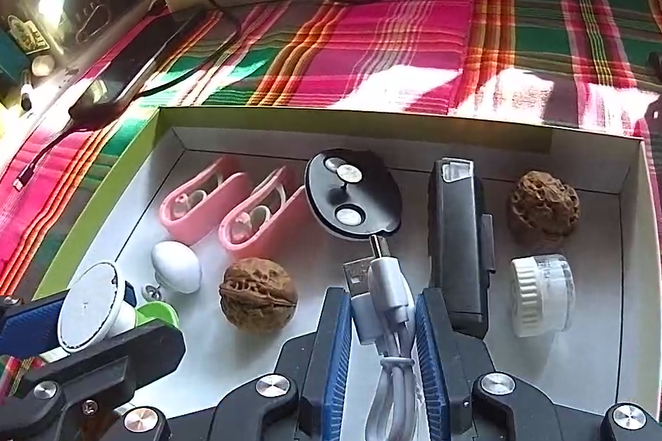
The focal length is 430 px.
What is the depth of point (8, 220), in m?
0.248
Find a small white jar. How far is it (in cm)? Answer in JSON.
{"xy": [544, 295], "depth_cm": 12.5}
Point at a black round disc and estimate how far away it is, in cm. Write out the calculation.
Pixel: (354, 193)
Edges: (307, 194), (400, 194)
Apparent size = 400 − 307 = 93 px
Physical size ≈ 3.9 cm
Distance = focal length × physical size / apparent size = 430 × 3.9 / 93 = 18.0 cm
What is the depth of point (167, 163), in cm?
22.8
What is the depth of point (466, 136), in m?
0.173
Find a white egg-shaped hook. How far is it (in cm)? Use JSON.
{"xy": [178, 267], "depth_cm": 16.4}
